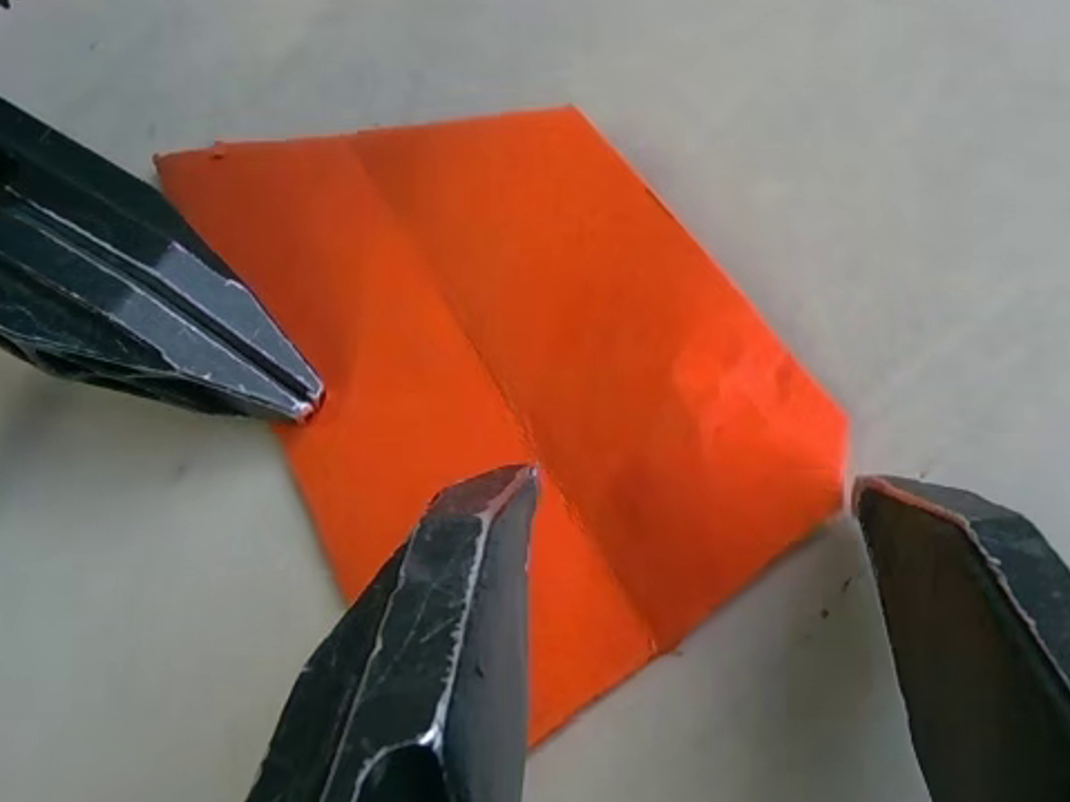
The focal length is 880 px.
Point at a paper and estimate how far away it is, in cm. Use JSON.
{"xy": [497, 302], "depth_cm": 14.0}
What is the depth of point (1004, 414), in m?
0.112
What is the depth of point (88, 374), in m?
0.132
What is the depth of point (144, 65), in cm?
19.8
